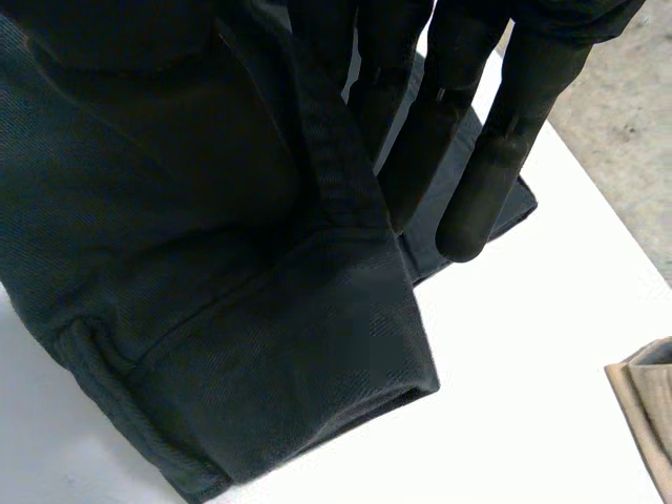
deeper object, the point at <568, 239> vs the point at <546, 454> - The point at <568, 239>
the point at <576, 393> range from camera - 28 cm
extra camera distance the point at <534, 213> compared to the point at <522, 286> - 9 cm
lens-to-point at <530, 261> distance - 34 cm
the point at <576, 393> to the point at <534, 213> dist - 18 cm
